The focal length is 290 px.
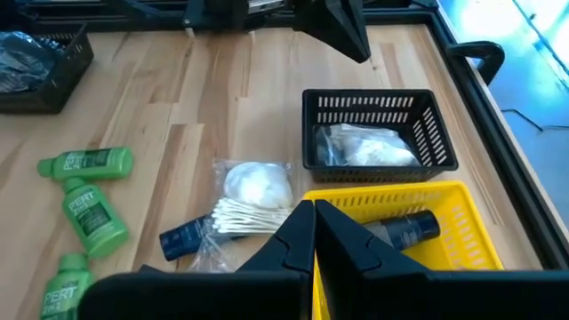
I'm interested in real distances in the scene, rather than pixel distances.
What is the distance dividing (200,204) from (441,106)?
34.5 centimetres

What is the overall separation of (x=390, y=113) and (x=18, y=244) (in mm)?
443

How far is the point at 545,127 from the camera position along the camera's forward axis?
1444 millimetres

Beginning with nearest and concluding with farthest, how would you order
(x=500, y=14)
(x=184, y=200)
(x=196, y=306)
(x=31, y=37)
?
(x=196, y=306) → (x=184, y=200) → (x=31, y=37) → (x=500, y=14)

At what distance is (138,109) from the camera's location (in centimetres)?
40.5

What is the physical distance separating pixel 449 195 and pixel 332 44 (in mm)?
185

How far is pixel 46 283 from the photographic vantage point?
277 millimetres

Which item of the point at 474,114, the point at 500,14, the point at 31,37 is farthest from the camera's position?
the point at 500,14

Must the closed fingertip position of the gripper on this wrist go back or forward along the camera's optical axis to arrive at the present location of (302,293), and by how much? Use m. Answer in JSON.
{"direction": "back", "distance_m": 0.074}

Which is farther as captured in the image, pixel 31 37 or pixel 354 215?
pixel 31 37

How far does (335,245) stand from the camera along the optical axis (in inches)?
2.87

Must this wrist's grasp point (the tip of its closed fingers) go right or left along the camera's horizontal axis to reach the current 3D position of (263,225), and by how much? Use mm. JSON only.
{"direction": "left", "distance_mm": 37}

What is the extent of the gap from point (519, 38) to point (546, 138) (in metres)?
0.855

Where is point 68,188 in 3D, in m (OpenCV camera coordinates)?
(-0.246, 0.031, 0.314)

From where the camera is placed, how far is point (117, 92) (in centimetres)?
42.6

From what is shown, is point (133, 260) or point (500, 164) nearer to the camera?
point (133, 260)

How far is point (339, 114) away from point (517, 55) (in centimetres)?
202.9

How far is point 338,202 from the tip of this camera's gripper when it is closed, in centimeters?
17.2

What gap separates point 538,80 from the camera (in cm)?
164.0

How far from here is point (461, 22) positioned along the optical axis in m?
1.974

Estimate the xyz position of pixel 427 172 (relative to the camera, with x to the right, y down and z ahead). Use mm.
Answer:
(137, 13, 288)

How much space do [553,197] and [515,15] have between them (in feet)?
4.874

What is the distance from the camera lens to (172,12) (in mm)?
507

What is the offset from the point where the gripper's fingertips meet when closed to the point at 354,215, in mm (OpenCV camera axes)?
(55, 39, 186)

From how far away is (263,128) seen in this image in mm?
383

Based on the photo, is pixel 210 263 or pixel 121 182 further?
pixel 121 182

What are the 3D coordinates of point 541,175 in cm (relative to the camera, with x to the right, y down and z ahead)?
(113.9, 7.3, 129.1)
